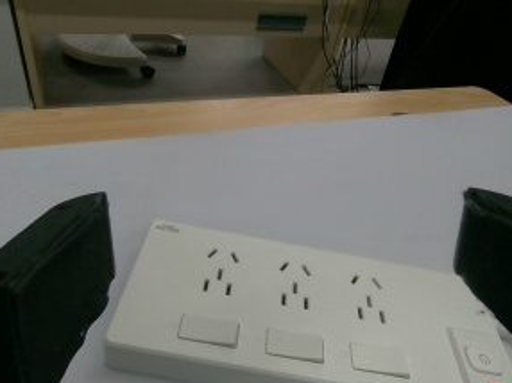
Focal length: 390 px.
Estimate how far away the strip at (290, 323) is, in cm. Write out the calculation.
True size ≈ 21.1 cm
Endpoints: (125, 293), (509, 363)
Apparent size = sqrt((509 - 125)^2 + (363 - 293)^2) = 390 px
Distance = focal length * true size / apparent size = 390 * 21.1 / 390 = 21.1 cm
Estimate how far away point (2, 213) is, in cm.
26.2
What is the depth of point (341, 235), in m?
0.300
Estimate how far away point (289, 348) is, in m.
0.195
